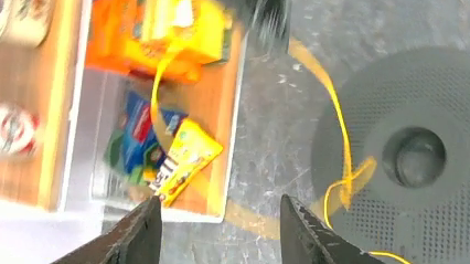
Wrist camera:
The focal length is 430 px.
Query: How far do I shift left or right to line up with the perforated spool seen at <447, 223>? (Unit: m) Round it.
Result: right by 0.19 m
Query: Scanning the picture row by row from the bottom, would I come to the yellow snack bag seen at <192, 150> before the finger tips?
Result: no
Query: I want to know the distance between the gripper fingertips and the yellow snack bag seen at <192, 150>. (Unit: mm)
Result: about 438 mm
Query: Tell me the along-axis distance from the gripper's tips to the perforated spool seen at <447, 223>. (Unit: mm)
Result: about 102 mm
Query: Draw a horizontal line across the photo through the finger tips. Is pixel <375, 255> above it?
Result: no
